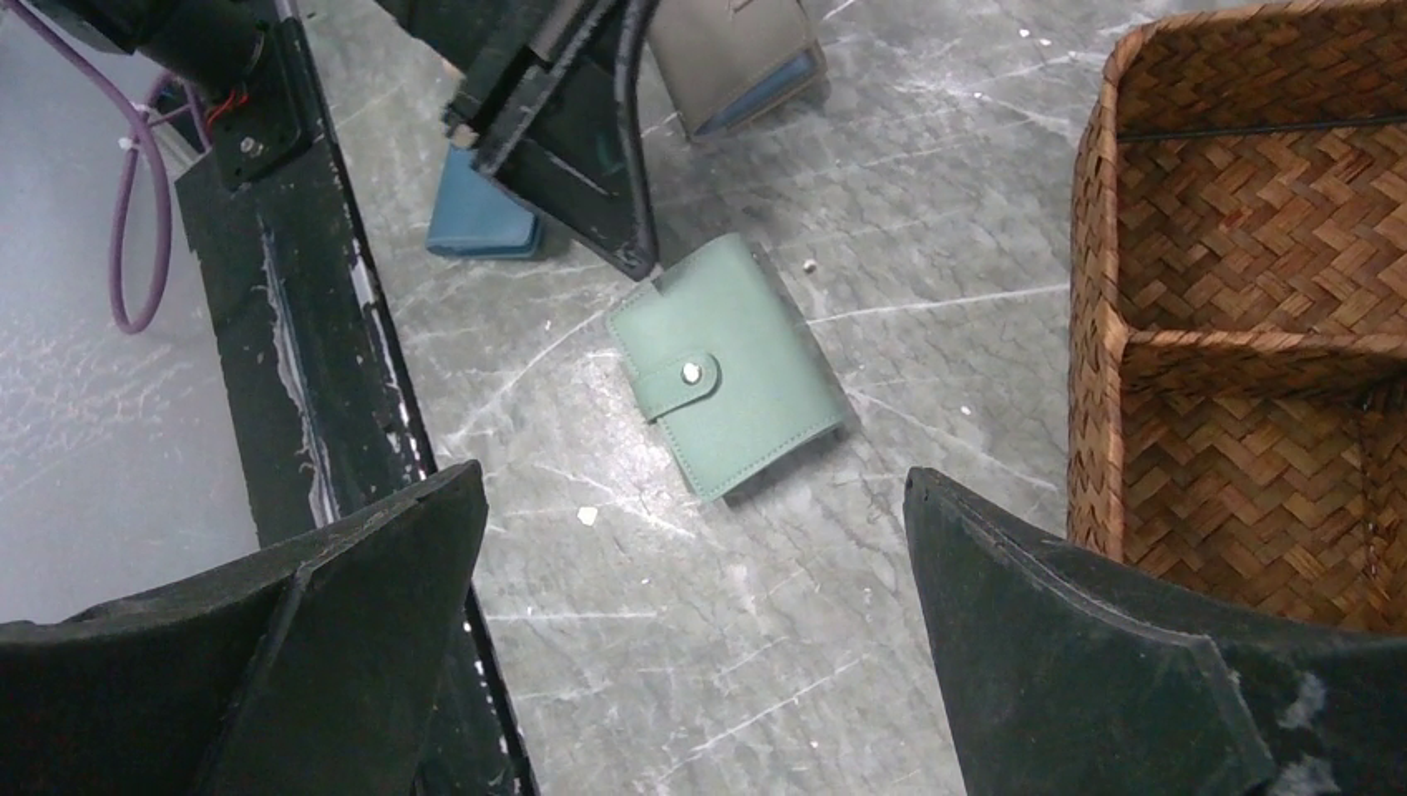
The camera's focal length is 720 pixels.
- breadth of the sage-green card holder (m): 0.080
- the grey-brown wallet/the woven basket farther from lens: grey-brown wallet
